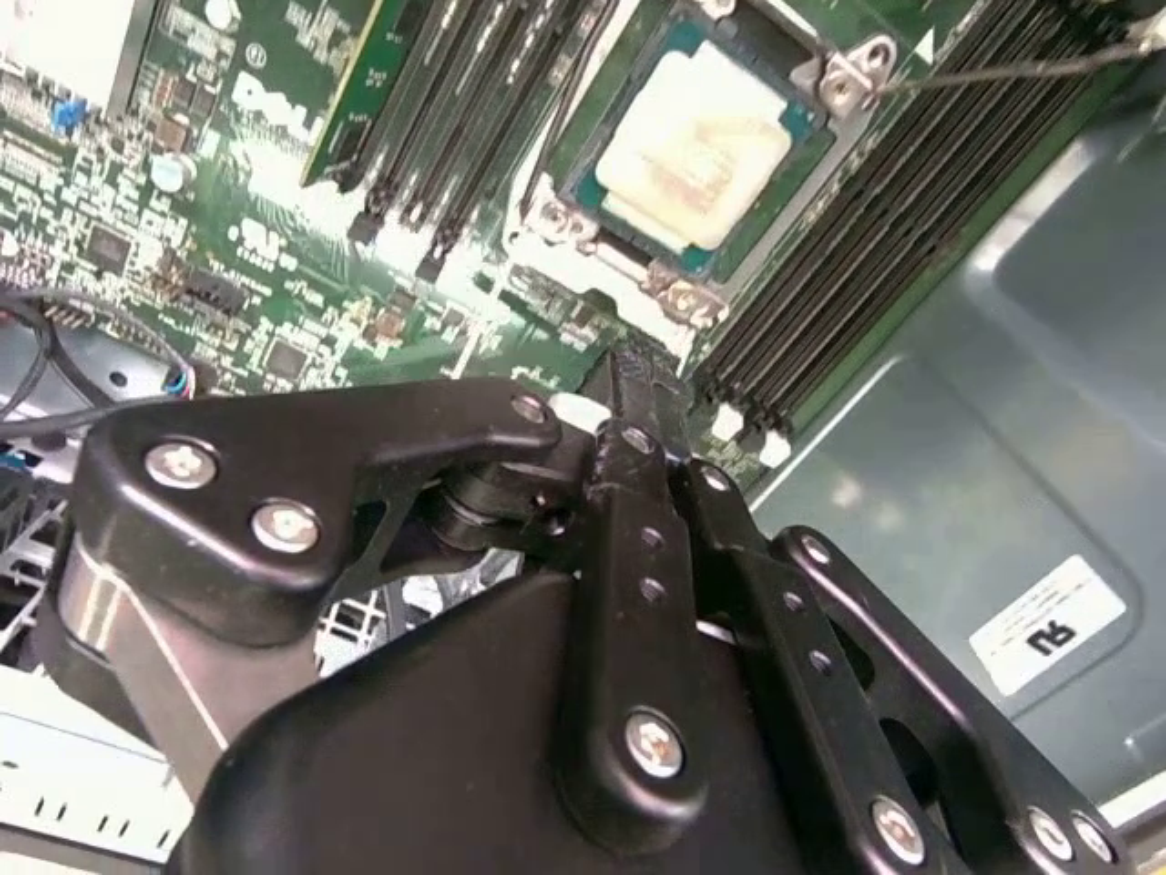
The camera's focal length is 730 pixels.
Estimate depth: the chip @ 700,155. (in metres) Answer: 0.195 m
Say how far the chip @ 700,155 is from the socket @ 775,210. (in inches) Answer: 1.2 in
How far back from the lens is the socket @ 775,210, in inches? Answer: 8.3 in
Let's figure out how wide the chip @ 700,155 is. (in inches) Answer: 1.7 in
